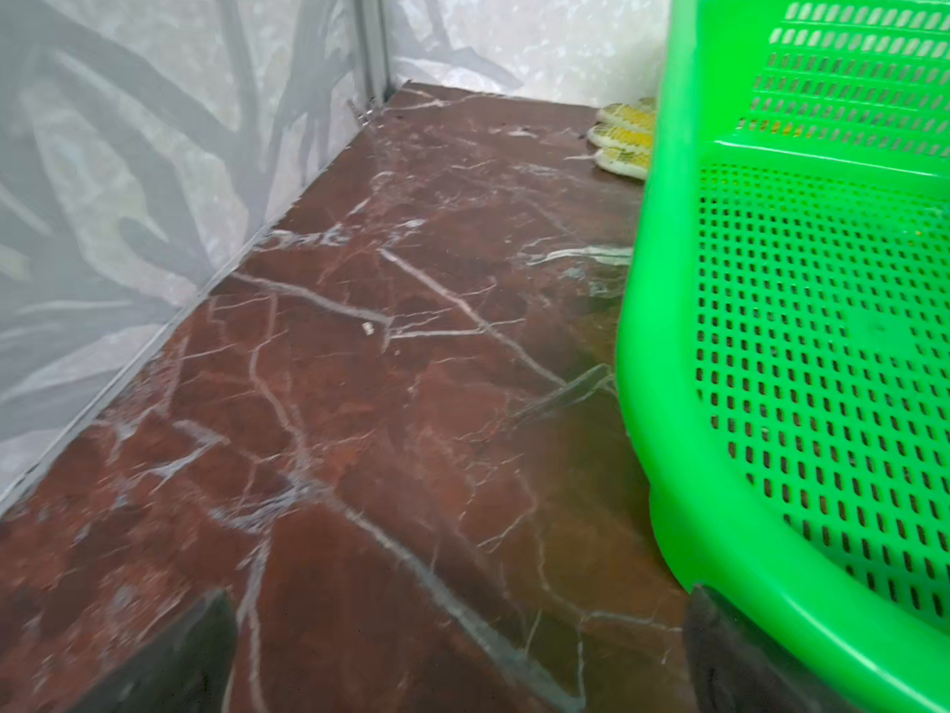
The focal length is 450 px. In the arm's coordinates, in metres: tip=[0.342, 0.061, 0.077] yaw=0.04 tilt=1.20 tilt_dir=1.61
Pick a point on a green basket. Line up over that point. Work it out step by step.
Green basket: at (858, 369)
Spot straight below the gripper: (458, 673)
Offset right in the image ≈ 0.184 m
Offset up in the image ≈ 0.108 m
Image right, in the arm's axes = (cos(yaw), sin(yaw)) = (cos(0.04), sin(0.04)) = (0.999, 0.040)
Image up, in the arm's axes = (-sin(yaw), cos(yaw)) = (-0.040, 0.999)
Move = offset right · image right + offset up · image up = 0.184 · (0.999, 0.040) + 0.108 · (-0.040, 0.999) = (0.179, 0.115) m
Goal = tip + move = (0.342, 0.061) + (0.179, 0.115) = (0.521, 0.176) m
Distance to move = √(0.179² + 0.115²) = 0.213 m
Lined up before moving (within 0.02 m)? 0.213 ≥ 0.02, so no
